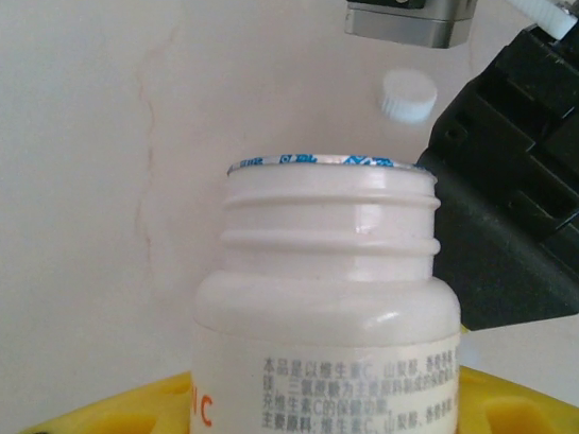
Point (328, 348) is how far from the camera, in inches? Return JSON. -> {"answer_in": 2.0}
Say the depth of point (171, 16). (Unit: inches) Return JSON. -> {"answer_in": 13.6}
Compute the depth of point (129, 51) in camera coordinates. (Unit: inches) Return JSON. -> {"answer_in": 12.5}
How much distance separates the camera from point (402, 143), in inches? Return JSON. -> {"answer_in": 11.4}
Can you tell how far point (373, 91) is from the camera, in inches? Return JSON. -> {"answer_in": 12.5}
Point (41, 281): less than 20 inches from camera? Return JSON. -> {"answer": true}
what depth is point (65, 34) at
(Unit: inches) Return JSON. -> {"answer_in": 12.7}
